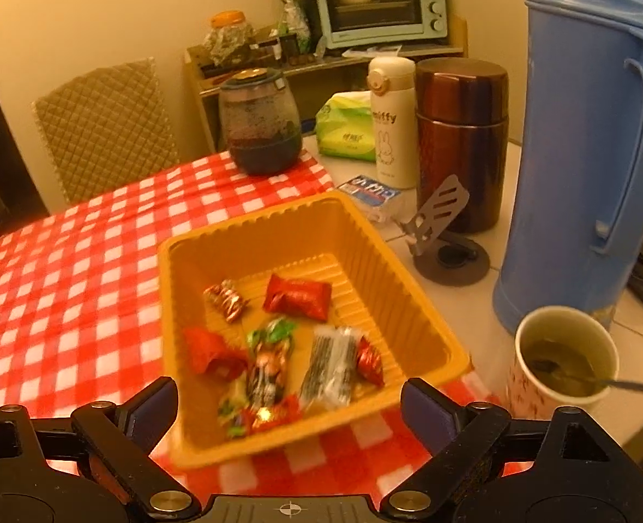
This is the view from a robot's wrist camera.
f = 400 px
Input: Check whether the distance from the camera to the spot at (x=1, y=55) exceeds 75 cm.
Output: yes
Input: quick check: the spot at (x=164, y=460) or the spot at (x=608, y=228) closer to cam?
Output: the spot at (x=608, y=228)
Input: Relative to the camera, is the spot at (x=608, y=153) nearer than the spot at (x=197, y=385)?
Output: yes
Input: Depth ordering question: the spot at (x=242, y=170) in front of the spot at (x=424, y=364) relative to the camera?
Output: no
